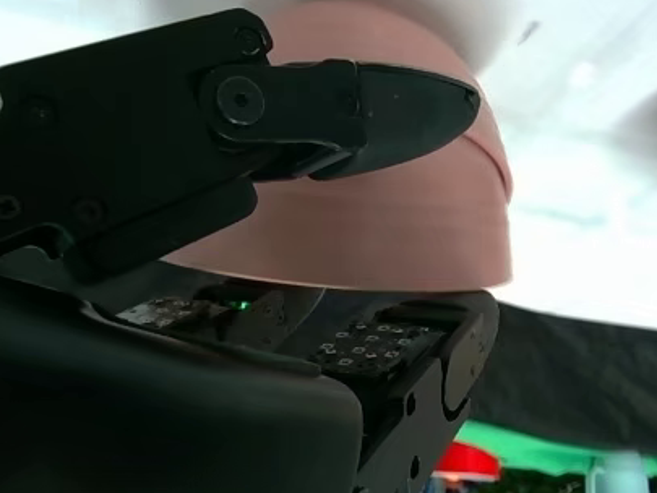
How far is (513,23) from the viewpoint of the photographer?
0.702 ft

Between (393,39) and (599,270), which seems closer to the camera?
(393,39)

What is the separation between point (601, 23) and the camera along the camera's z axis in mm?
209

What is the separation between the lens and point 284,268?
128mm

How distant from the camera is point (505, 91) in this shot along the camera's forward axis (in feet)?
0.836

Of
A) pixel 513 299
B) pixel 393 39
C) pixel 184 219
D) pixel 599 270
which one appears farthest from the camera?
pixel 513 299

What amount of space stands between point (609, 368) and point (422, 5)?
0.692m

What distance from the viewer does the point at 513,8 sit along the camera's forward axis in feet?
0.678

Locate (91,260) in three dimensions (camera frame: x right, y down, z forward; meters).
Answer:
(-0.028, 0.002, 0.079)

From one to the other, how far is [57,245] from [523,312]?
30.19 inches

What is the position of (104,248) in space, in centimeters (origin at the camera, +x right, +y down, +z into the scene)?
(-2.7, 0.0, 7.9)

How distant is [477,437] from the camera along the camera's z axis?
2.530ft

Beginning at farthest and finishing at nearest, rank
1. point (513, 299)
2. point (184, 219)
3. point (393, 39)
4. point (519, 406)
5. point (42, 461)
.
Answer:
point (519, 406) → point (513, 299) → point (393, 39) → point (184, 219) → point (42, 461)

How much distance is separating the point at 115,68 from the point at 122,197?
0.053 feet

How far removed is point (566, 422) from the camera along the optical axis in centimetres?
77.1

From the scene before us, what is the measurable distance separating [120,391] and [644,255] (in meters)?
0.420

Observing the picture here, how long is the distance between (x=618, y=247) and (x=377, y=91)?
1.161 ft

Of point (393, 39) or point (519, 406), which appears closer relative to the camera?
point (393, 39)

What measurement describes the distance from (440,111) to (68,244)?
0.070m

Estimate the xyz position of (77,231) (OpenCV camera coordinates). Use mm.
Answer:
(-29, -2, 76)

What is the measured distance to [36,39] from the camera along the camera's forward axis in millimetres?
254

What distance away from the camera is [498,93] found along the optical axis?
256mm

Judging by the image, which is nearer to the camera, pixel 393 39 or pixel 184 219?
pixel 184 219
